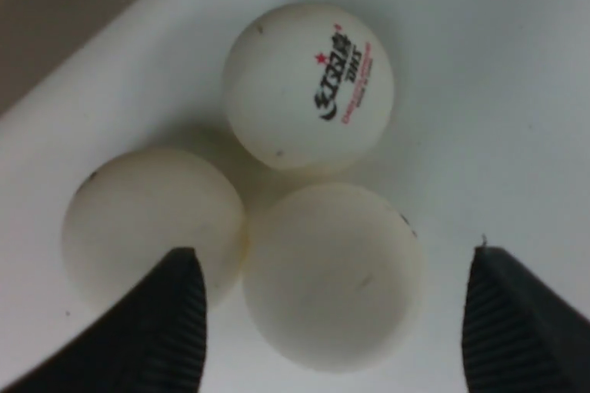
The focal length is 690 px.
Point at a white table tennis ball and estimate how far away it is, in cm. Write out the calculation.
Location: (308, 72)
Endpoints: (224, 89), (393, 89)
Size in the image = 393 − 224 = 169 px
Real size ≈ 3.8 cm
Distance = focal length × real size / size in the image = 690 × 3.8 / 169 = 15.5 cm
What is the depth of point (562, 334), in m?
0.09
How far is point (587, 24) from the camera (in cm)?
18.7
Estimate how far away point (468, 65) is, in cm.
18.5
